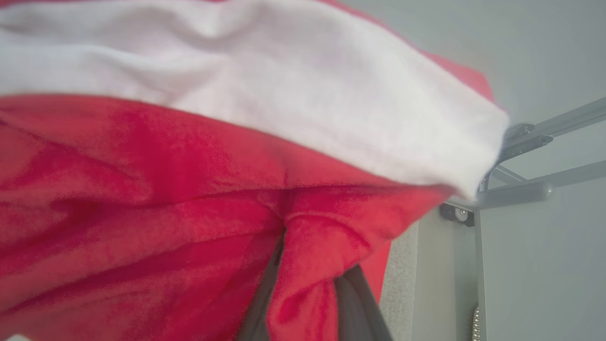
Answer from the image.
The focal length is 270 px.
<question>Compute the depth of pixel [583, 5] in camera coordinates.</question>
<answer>13.9 in</answer>
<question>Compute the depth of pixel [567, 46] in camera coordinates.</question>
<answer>15.4 in</answer>
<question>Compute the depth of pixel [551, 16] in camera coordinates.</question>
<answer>14.9 in</answer>
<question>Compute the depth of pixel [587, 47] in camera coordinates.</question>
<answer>15.0 in</answer>
